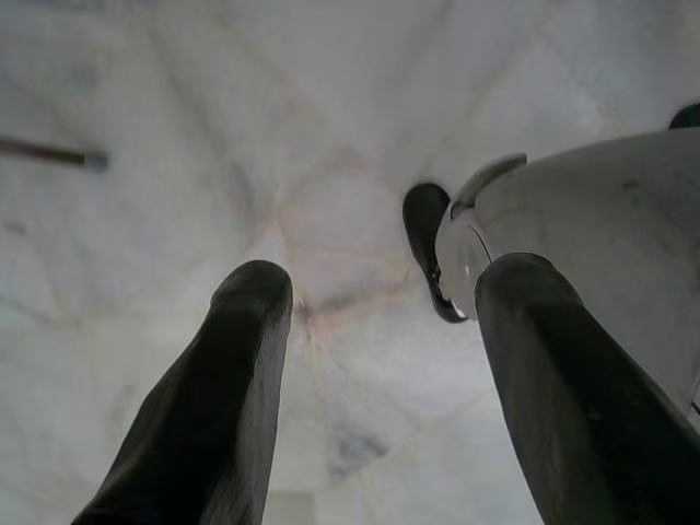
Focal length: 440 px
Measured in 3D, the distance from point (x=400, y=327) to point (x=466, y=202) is 33 cm.
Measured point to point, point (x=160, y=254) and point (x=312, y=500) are 44 cm apart.
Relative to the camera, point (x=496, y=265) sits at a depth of 10 cm.
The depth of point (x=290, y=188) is 59 cm.
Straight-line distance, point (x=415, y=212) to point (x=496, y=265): 48 cm.
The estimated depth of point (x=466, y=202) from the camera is 31 cm.
